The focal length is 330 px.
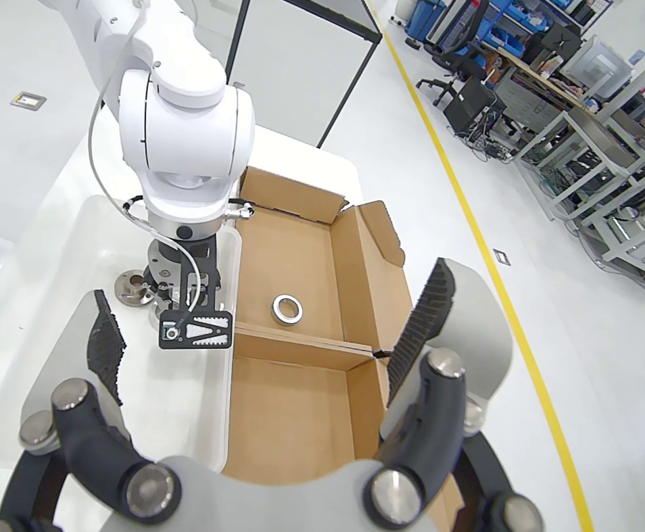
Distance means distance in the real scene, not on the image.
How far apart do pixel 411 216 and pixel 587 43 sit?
10.166 feet

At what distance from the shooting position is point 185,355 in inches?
15.92

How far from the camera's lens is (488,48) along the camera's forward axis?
4.157 meters

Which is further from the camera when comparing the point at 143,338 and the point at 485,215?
the point at 485,215

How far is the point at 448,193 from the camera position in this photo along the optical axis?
266.8cm

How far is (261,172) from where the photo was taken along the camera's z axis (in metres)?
0.583

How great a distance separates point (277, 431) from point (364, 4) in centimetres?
132.1

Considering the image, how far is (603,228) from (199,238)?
4.294 metres

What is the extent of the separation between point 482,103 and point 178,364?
3.916 m

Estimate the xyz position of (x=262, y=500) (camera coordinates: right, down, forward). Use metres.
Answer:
(-0.011, 0.043, 0.057)

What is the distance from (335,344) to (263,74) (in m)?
0.894

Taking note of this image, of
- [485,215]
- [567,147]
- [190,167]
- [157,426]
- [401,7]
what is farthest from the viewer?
[401,7]

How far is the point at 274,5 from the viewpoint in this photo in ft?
2.796

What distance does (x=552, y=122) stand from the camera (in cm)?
374.0

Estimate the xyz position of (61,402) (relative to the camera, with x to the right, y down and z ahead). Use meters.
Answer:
(-0.059, 0.031, 0.065)

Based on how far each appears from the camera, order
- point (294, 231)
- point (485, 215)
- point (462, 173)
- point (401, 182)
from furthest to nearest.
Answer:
point (462, 173) → point (485, 215) → point (401, 182) → point (294, 231)

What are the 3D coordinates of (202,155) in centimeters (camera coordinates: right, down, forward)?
(-9.5, -8.6, 24.5)

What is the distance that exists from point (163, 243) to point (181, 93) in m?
0.153

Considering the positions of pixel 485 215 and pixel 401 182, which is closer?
pixel 401 182

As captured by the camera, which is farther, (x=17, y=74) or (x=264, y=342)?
(x=17, y=74)

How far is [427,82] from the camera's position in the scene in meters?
3.999

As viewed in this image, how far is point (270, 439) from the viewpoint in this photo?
15.71 inches

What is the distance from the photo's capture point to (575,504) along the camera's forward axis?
4.874 ft
